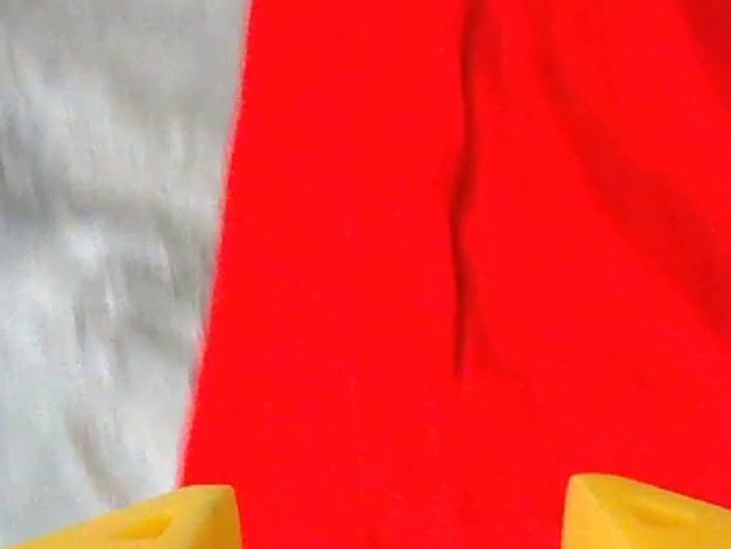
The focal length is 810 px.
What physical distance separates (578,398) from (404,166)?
0.336 feet

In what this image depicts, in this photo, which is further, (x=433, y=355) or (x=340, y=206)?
(x=340, y=206)

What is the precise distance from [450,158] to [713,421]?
119mm

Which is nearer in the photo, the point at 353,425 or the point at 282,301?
the point at 353,425

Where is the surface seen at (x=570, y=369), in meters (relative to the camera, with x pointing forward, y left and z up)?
(0.246, -0.062, -0.029)

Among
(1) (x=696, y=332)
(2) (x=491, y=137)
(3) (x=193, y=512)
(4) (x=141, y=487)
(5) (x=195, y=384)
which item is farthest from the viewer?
(4) (x=141, y=487)

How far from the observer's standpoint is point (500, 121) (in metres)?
0.27

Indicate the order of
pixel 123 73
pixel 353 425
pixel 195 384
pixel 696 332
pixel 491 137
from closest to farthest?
pixel 696 332
pixel 491 137
pixel 353 425
pixel 195 384
pixel 123 73

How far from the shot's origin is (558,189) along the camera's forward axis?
0.26 metres

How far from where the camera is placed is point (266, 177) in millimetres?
337

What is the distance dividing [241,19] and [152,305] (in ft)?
0.46

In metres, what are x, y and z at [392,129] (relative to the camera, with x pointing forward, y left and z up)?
(0.295, -0.010, 0.054)

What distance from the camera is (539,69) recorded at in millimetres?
261

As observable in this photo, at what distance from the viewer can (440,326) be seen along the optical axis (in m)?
0.28

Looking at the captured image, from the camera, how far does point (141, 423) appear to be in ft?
1.25

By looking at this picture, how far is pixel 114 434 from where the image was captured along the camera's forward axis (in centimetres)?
39.3

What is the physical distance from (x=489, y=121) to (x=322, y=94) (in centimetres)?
7.9

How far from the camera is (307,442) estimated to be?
1.011ft

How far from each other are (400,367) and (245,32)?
17.6 cm

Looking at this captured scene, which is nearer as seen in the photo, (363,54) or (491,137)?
(491,137)

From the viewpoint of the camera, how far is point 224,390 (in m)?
0.34

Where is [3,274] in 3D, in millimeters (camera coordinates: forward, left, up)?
(467, 206, 1)

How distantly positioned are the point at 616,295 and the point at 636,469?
50mm
